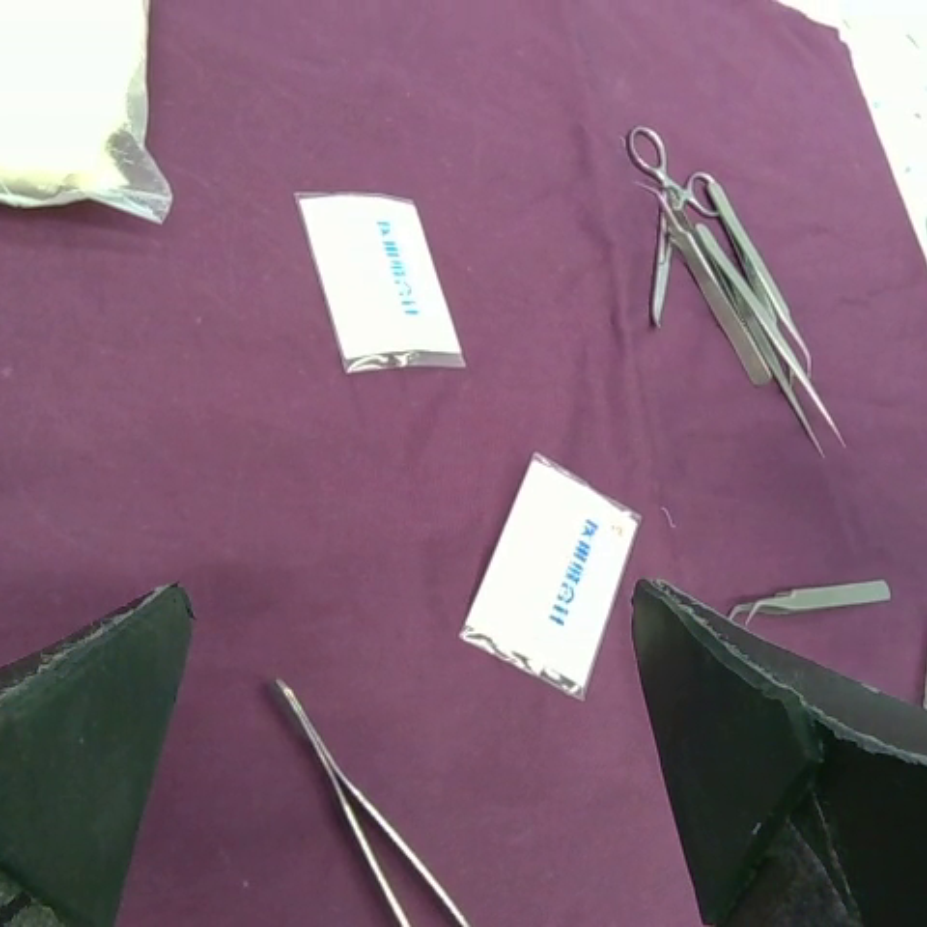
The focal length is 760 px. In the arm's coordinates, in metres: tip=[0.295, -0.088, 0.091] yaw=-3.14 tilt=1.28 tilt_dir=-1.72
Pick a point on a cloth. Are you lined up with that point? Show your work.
Cloth: pixel (85, 406)
Where the gripper would land, going straight down: (294, 654)
Error right in the image ≈ -0.066 m
Error up in the image ≈ 0.063 m
Image right, in the arm's axes = (cos(yaw), sin(yaw)) = (cos(-3.14), sin(-3.14)) = (-1.000, -0.002)
Image up, in the arm's axes = (-sin(yaw), cos(yaw)) = (0.002, -1.000)
Move = error right · image right + error up · image up = -0.066 · (-1.000, -0.002) + 0.063 · (0.002, -1.000) = (0.066, -0.063) m
New position = tip + move = (0.295, -0.088) + (0.066, -0.063) = (0.361, -0.151) m
Distance to move = √(0.066² + (-0.063)²) = 0.091 m
Lined up (within 0.02 m)? 0.091 ≥ 0.02, so no
